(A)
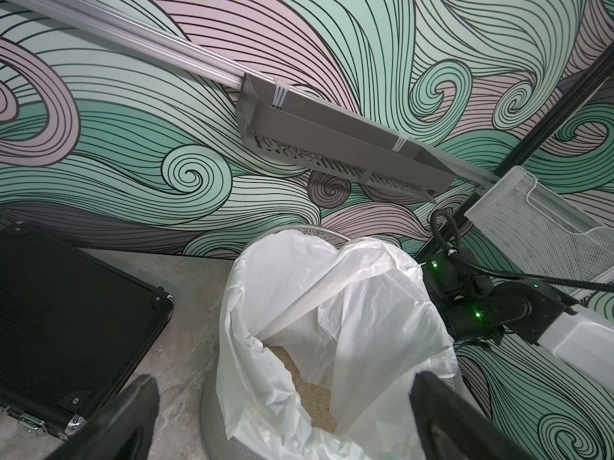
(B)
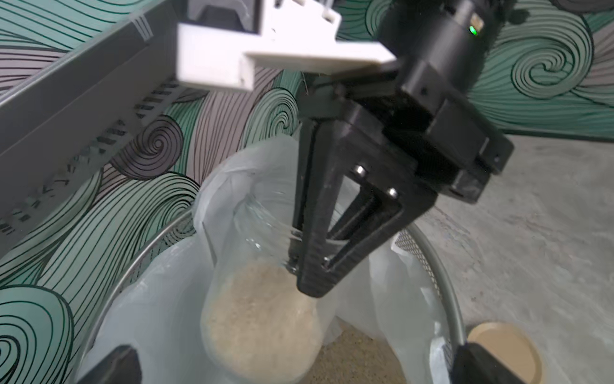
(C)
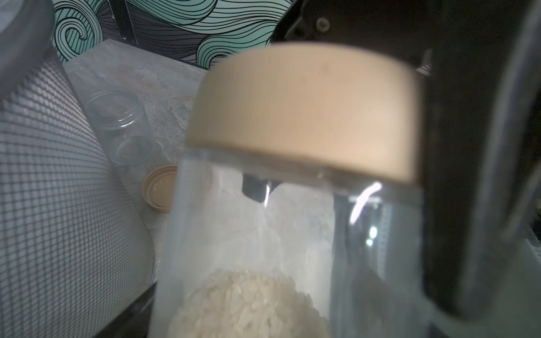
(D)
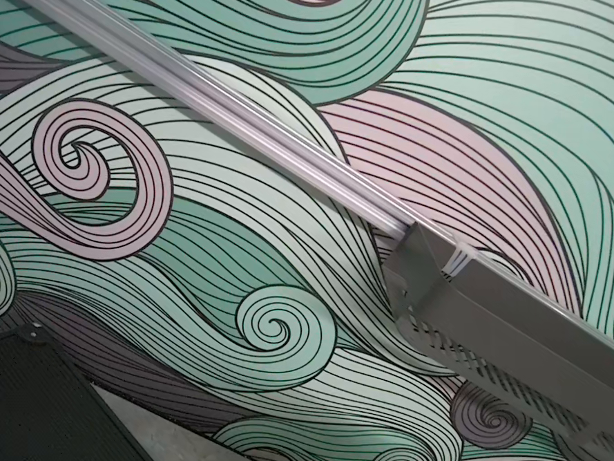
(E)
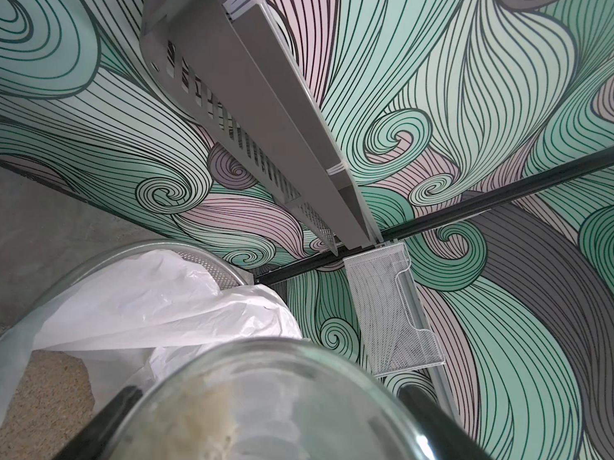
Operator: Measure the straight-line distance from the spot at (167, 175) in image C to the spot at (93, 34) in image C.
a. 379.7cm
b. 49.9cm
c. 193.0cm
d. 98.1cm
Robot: b. 49.9cm
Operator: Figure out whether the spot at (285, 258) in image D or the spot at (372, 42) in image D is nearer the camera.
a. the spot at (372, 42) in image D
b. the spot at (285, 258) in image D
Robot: a. the spot at (372, 42) in image D
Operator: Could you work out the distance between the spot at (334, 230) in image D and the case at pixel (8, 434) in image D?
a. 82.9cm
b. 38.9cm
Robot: b. 38.9cm
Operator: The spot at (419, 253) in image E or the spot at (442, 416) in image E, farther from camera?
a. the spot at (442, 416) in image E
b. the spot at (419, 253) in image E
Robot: b. the spot at (419, 253) in image E
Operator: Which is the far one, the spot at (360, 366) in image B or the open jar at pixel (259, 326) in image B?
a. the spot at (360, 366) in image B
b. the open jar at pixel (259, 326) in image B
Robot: a. the spot at (360, 366) in image B
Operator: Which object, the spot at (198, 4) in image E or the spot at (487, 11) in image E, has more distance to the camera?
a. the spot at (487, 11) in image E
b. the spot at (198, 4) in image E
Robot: a. the spot at (487, 11) in image E
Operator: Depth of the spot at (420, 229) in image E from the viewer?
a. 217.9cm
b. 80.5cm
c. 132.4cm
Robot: b. 80.5cm
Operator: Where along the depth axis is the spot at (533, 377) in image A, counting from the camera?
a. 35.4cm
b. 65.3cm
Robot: b. 65.3cm
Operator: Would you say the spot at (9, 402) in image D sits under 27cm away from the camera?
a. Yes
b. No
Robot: b. No
